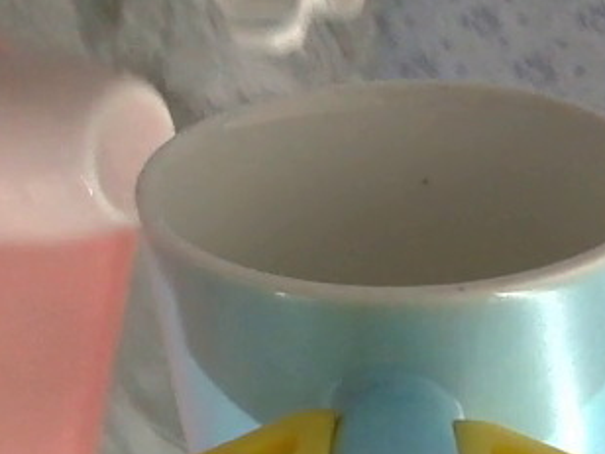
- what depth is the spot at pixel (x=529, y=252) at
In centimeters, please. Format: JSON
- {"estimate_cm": 15.1}
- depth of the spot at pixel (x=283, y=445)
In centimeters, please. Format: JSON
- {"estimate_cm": 8.3}
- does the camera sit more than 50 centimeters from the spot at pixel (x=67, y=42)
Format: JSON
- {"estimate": false}
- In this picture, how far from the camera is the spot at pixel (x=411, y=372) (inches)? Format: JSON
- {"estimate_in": 3.7}
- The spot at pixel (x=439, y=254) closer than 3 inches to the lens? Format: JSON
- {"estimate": false}
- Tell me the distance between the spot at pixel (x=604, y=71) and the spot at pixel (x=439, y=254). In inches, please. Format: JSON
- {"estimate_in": 27.3}
